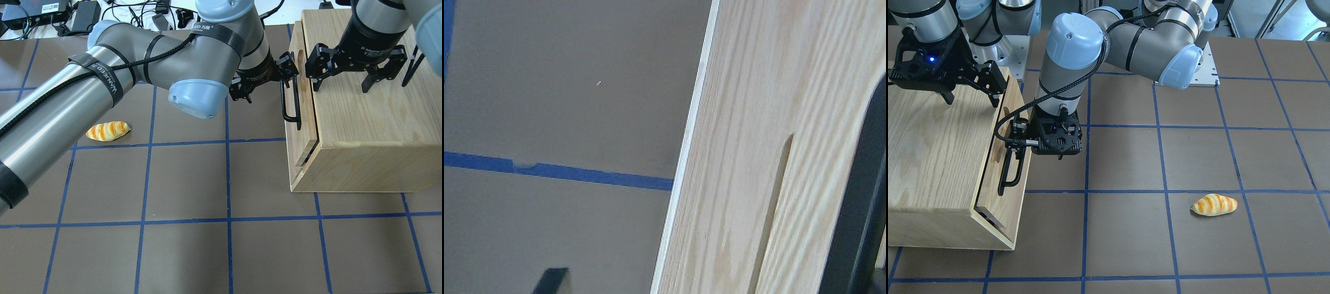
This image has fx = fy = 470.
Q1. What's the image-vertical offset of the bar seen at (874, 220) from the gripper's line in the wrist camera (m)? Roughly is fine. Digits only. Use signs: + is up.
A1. +0.03

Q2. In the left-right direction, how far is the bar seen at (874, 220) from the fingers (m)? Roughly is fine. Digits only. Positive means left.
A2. -0.04

